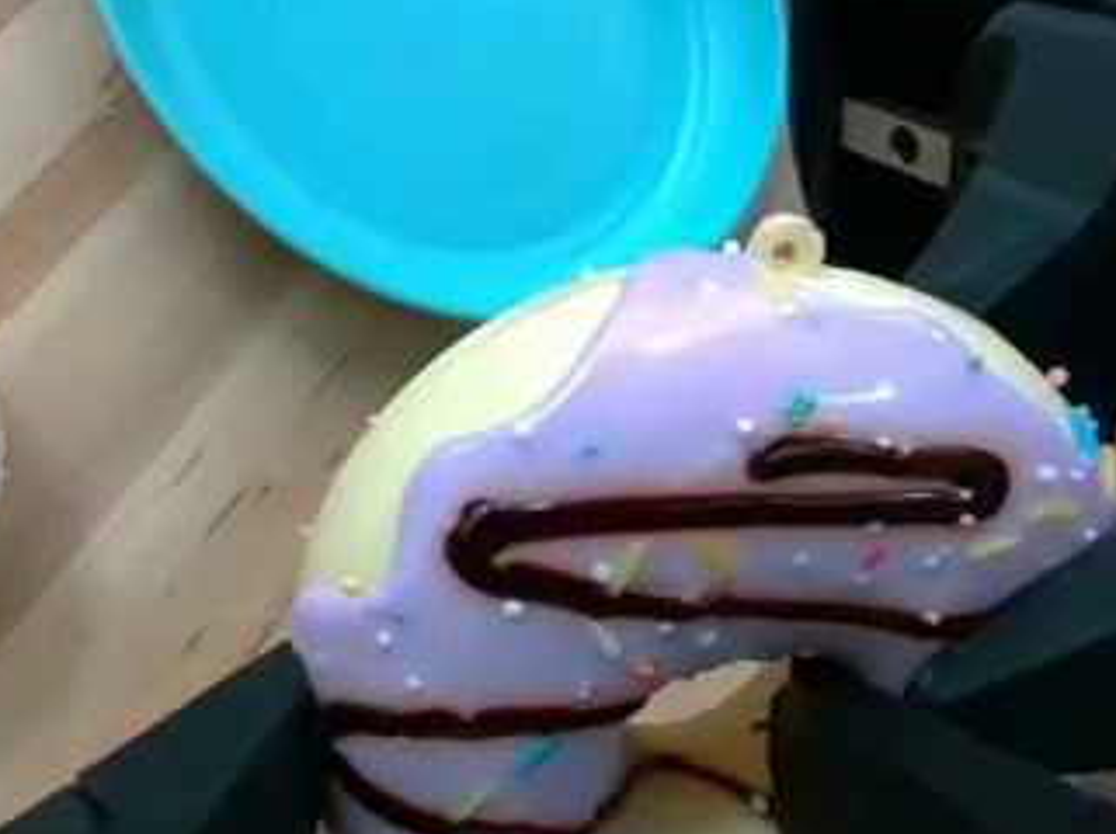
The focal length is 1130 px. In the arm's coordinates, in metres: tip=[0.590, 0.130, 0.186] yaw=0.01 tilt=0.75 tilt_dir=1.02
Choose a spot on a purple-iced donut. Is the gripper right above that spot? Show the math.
Purple-iced donut: at (738, 467)
Going straight down, the gripper lands at: (571, 706)
Gap right in the picture ≈ -0.003 m
Gap up in the picture ≈ 0.015 m
Picture right, in the arm's axes = (cos(yaw), sin(yaw)) = (cos(0.01), sin(0.01)) = (1.000, 0.010)
Picture up, in the arm's axes = (-sin(yaw), cos(yaw)) = (-0.010, 1.000)
Move = gap right · picture right + gap up · picture up = -0.003 · (1.000, 0.010) + 0.015 · (-0.010, 1.000) = (-0.003, 0.015) m
New position = tip + move = (0.590, 0.130) + (-0.003, 0.015) = (0.587, 0.145) m
Length of the move = √((-0.003)² + 0.015²) = 0.015 m
Lined up (within 0.02 m)? 0.015 < 0.02, so yes
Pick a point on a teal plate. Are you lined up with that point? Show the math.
Teal plate: at (425, 50)
Going straight down, the gripper lands at: (571, 706)
Gap right in the picture ≈ 0.044 m, ignoring height (the point only appears left of the landing spot because of the viewpoint)
Gap up in the picture ≈ 0.186 m
Picture right, in the arm's axes = (cos(yaw), sin(yaw)) = (cos(0.01), sin(0.01)) = (1.000, 0.010)
Picture up, in the arm's axes = (-sin(yaw), cos(yaw)) = (-0.010, 1.000)
Move = gap right · picture right + gap up · picture up = 0.044 · (1.000, 0.010) + 0.186 · (-0.010, 1.000) = (0.042, 0.186) m
New position = tip + move = (0.590, 0.130) + (0.042, 0.186) = (0.632, 0.316) m
Length of the move = √(0.042² + 0.186²) = 0.191 m
Lined up (within 0.02 m)? 0.191 ≥ 0.02, so no
